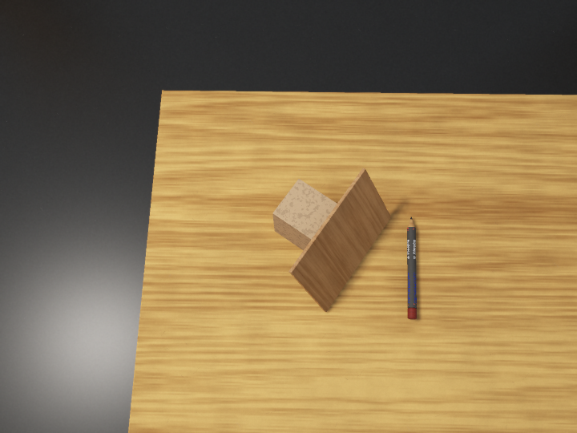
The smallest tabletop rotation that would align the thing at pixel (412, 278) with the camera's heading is 5°.
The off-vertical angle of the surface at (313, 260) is 31°.
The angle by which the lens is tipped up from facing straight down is 18°.
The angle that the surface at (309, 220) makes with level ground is 0°.
